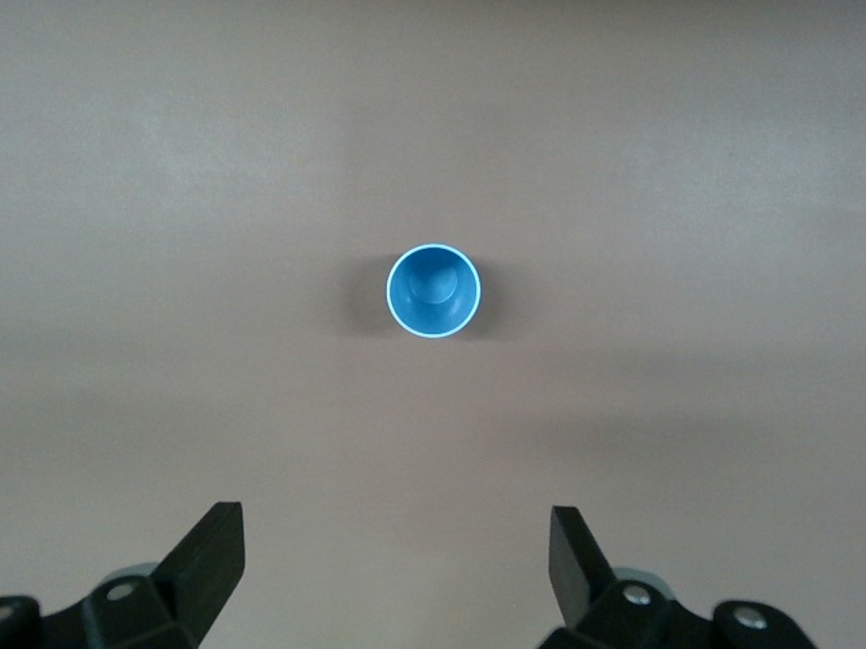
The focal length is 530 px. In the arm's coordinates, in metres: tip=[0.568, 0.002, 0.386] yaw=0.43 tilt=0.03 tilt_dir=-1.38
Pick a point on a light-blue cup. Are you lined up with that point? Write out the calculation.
Light-blue cup: pixel (435, 283)
Spot straight below the gripper: (424, 331)
Gap right in the picture ≈ 0.011 m
Gap up in the picture ≈ 0.051 m
Picture right, in the arm's axes = (cos(yaw), sin(yaw)) = (cos(0.43), sin(0.43)) = (0.909, 0.417)
Picture up, in the arm's axes = (-sin(yaw), cos(yaw)) = (-0.417, 0.909)
Move = gap right × picture right + gap up × picture up = 0.011 × (0.909, 0.417) + 0.051 × (-0.417, 0.909) = (-0.011, 0.051) m
New position = tip + move = (0.568, 0.002) + (-0.011, 0.051) = (0.557, 0.053) m
Length of the move = √((-0.011)² + 0.051²) = 0.052 m
Lined up (within 0.02 m)? 0.052 ≥ 0.02, so no
